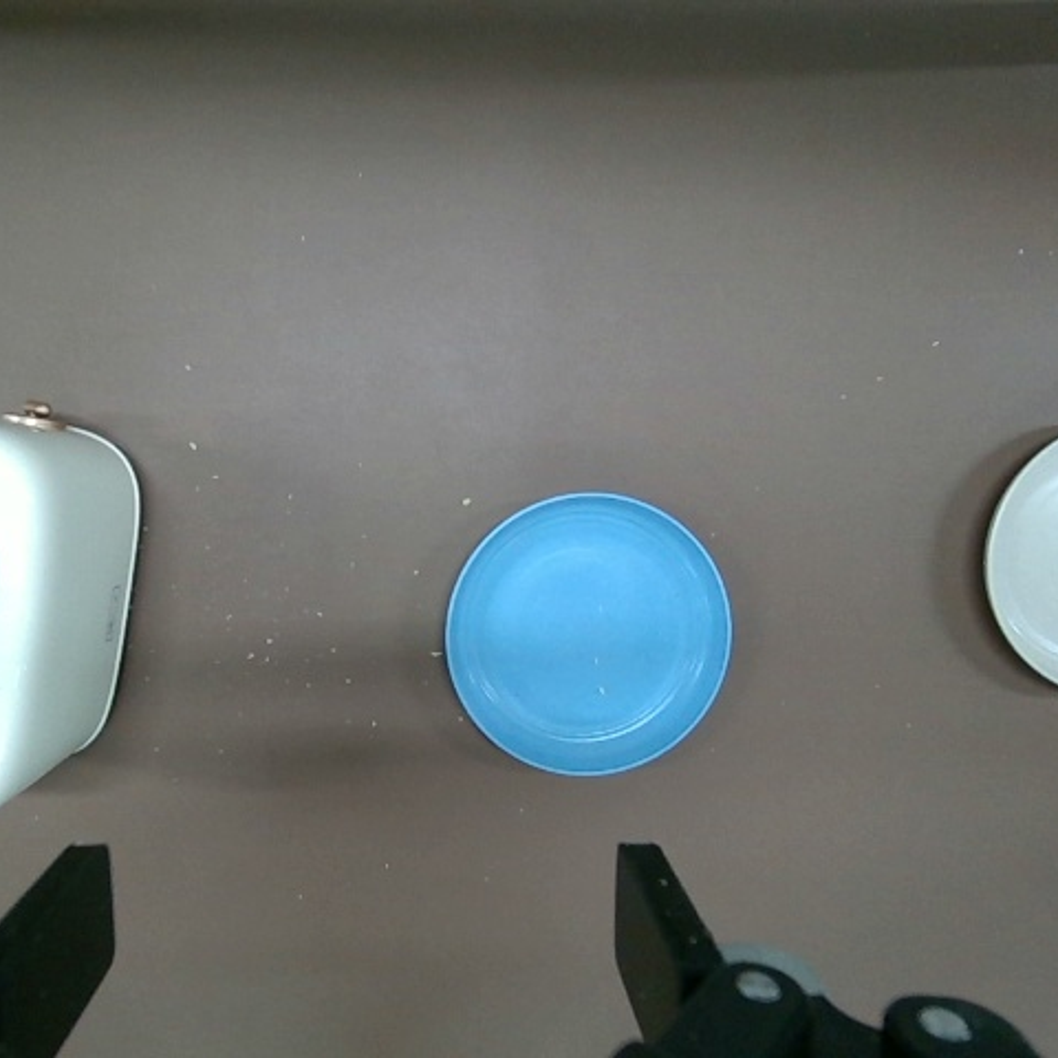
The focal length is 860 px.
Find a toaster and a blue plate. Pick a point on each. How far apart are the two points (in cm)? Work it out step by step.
Toaster: at (29, 497), depth ≈ 44.5 cm
Blue plate: at (587, 638), depth ≈ 60.9 cm
Difference across the image ≈ 33.6 cm
Depth difference = 60.9 − 44.5 = 16.4 cm
Straight-line distance = √(difference across the image² + depth difference²) = √(33.6² + 16.4²) = 37.4 cm
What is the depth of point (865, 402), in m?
0.603
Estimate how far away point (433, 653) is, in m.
0.613
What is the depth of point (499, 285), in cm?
59.4
